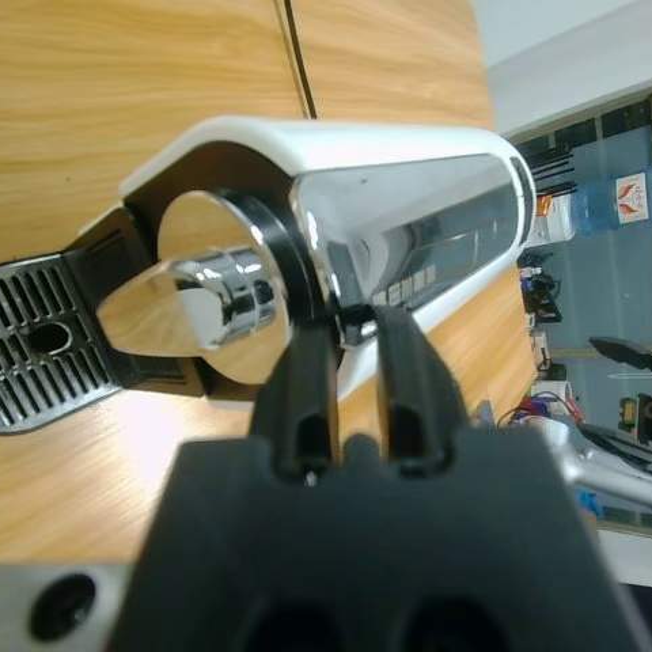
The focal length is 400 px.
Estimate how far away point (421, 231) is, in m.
0.147
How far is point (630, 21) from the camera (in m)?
1.712
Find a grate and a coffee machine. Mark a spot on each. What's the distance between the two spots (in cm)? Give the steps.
Grate: pixel (11, 356), depth ≈ 20.0 cm
Coffee machine: pixel (261, 227), depth ≈ 11.3 cm
Gap in the image plane ≈ 14.8 cm
Depth gap = 20.0 − 11.3 = 8.7 cm
Total distance = √(gap in the image plane² + depth gap²) = √(14.8² + 8.7²) = 17.2 cm
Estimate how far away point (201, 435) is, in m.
0.306
